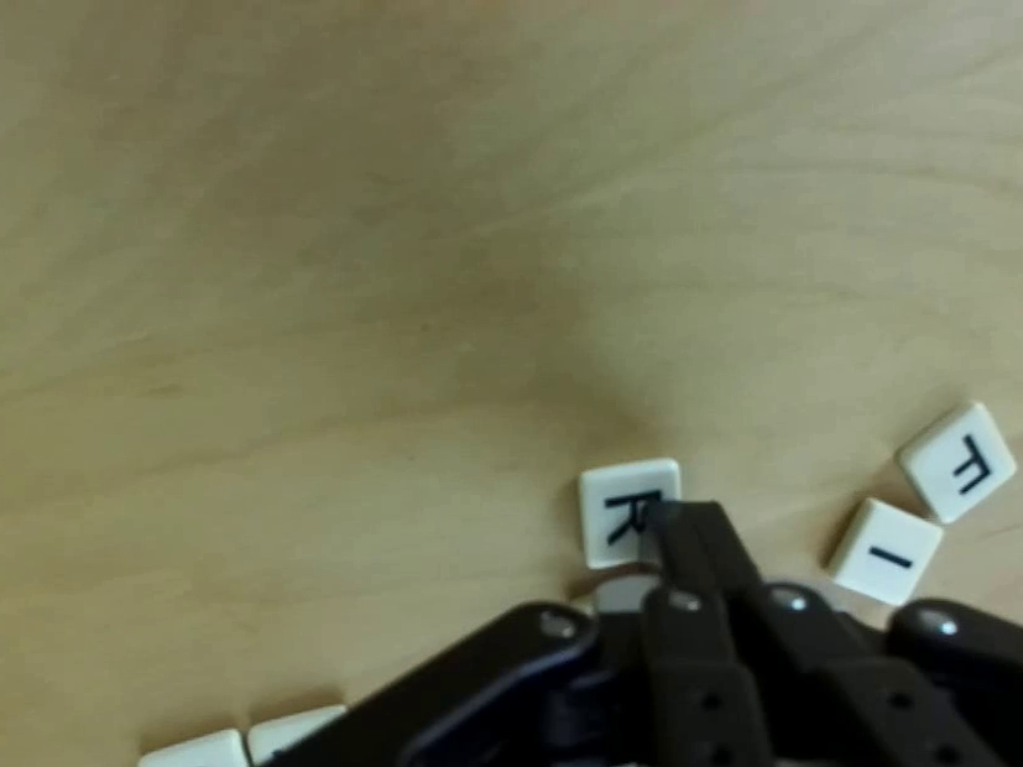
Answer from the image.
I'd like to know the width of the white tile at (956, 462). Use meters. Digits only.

0.020

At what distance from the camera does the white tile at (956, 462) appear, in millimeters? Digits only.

179

